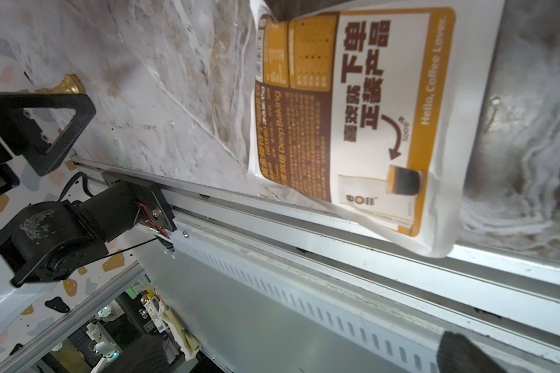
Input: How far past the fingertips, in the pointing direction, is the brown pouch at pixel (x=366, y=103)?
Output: Approximately 5.1 cm.
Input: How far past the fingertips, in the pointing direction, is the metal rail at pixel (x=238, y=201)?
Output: Approximately 16.5 cm.
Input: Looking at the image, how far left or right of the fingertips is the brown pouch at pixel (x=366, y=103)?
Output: About 2.3 cm to the right.
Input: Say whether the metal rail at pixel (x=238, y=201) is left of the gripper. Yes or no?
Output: Yes
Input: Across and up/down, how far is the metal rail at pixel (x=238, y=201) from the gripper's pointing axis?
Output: Shift 6.0 cm to the left and 4.4 cm down.
